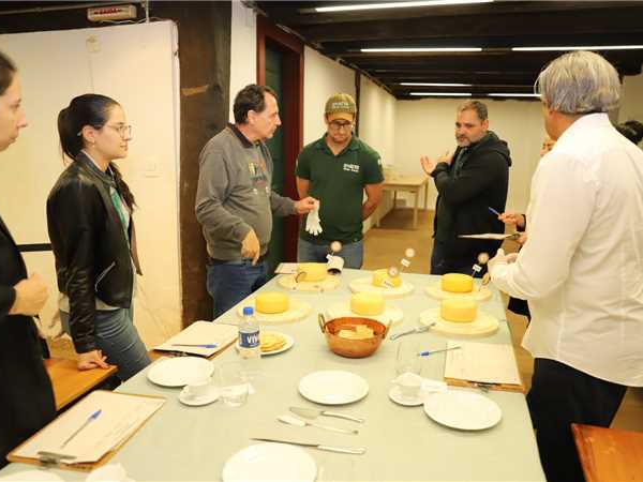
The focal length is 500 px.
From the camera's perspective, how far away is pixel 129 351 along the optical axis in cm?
172

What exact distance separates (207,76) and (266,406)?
219 cm

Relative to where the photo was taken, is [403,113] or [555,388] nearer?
[555,388]

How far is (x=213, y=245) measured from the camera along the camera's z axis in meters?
2.35

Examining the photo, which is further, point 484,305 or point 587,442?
point 484,305

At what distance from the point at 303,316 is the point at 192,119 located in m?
1.64

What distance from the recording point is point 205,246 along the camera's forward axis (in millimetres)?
3128

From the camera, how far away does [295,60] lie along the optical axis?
415cm

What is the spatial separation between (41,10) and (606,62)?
320cm

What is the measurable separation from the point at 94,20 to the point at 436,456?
3.01 metres

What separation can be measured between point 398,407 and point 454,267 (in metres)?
1.72

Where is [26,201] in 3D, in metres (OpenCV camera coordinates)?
(-1.99, -0.26, 3.40)

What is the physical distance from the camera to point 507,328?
68.9 inches

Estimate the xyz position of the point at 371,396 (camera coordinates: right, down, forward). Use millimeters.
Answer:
(127, 396, 1275)

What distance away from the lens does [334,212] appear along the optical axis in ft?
9.54

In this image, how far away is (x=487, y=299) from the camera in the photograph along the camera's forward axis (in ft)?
6.74

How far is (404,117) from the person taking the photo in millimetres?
10247

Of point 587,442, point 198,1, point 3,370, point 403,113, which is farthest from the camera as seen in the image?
point 403,113

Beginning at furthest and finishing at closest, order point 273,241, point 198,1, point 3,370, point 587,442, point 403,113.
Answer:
point 403,113, point 273,241, point 198,1, point 587,442, point 3,370

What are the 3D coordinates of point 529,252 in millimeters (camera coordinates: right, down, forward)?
(562, 30, 1352)

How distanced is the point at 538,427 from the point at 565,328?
1.12ft

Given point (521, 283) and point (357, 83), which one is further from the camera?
point (357, 83)

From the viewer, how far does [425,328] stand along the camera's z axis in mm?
1709
